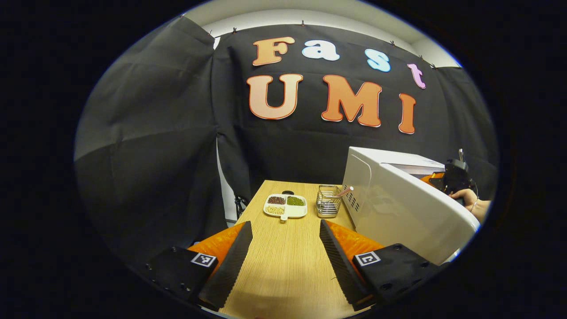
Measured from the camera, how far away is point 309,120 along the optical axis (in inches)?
28.31

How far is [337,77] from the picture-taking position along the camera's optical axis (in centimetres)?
62.3

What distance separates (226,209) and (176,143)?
0.681 m

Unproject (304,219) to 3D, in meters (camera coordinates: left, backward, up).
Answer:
(-0.074, -0.440, -0.222)

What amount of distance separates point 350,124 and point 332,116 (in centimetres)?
11.2

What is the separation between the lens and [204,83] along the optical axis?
67.0 cm

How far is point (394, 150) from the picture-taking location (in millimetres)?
689

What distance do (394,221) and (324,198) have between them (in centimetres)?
26.1

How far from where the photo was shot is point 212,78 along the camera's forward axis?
70.3cm

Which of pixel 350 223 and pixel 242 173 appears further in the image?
pixel 242 173

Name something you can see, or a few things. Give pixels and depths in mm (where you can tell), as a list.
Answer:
- wire basket [328, 201]
- divided dish [285, 206]: 499 mm
- wooden counter [288, 265]: 244 mm

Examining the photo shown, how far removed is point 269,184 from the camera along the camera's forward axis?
0.728 metres

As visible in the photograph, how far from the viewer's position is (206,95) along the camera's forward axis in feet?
2.297

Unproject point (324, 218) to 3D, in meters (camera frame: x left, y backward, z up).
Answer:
(-0.149, -0.454, -0.228)

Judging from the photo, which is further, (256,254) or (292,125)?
(292,125)

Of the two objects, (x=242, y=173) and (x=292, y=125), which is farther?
(x=242, y=173)

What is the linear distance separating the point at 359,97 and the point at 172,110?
98.8 cm

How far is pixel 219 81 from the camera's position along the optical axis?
72.3 cm
